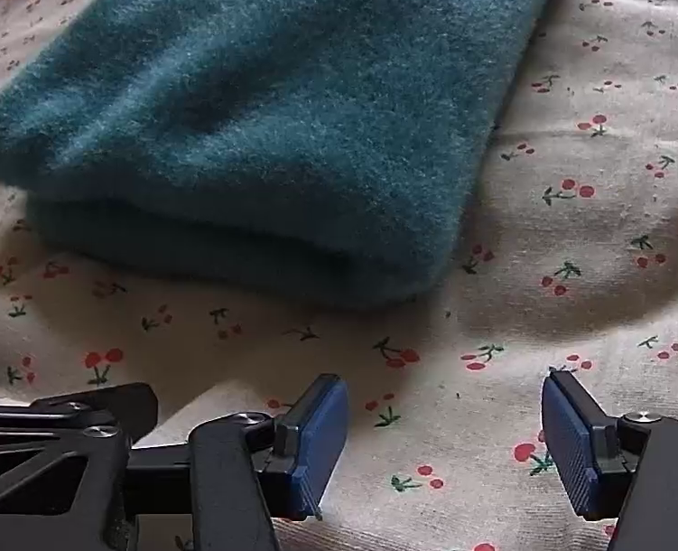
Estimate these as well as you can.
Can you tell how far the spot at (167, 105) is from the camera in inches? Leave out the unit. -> 9.7
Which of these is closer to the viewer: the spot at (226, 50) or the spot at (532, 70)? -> spot at (226, 50)
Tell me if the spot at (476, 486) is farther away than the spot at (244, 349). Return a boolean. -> False
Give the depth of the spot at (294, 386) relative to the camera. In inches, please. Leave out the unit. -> 8.5
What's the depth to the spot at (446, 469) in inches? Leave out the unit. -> 6.9
